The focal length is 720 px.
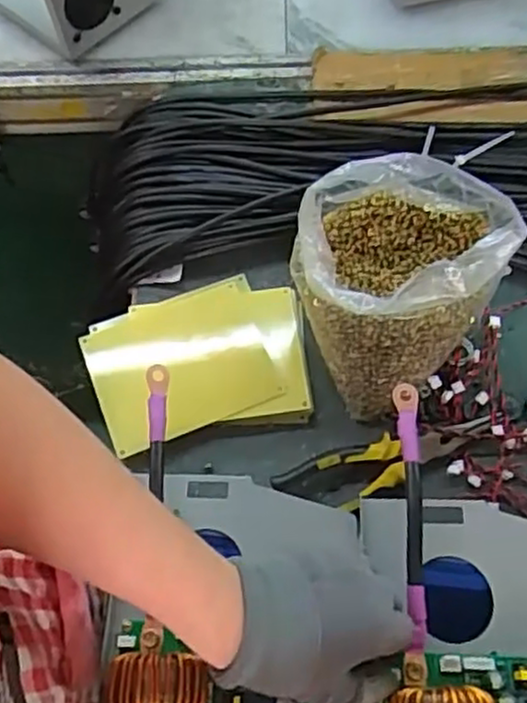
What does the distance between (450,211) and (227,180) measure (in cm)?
24.0

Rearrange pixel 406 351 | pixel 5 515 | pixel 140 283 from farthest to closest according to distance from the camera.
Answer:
pixel 140 283 > pixel 406 351 > pixel 5 515

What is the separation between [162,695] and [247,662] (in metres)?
0.058

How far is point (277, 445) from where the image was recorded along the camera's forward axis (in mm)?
631

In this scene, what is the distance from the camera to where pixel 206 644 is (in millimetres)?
391

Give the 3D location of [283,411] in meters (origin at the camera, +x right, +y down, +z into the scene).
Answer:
(0.017, 0.052, 0.632)

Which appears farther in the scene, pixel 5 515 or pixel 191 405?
pixel 191 405

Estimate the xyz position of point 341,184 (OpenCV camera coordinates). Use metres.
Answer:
(0.063, -0.136, 0.579)

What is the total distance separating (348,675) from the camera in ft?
1.384

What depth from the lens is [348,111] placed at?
2.566 feet

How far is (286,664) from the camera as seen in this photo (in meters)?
0.396

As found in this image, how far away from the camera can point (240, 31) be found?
2.795ft

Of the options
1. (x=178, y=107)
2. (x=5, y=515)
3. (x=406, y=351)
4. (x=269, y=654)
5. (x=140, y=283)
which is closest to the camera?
(x=5, y=515)

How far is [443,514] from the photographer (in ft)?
1.684

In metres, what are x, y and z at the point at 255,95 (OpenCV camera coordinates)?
(-0.009, -0.290, 0.800)

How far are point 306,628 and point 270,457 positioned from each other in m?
0.236

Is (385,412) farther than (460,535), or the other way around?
(385,412)

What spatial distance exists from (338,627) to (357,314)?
0.243m

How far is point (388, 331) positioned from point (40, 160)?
1.173 meters

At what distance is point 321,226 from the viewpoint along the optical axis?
592 millimetres

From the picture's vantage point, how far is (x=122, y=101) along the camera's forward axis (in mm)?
850

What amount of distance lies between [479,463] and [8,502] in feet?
1.323
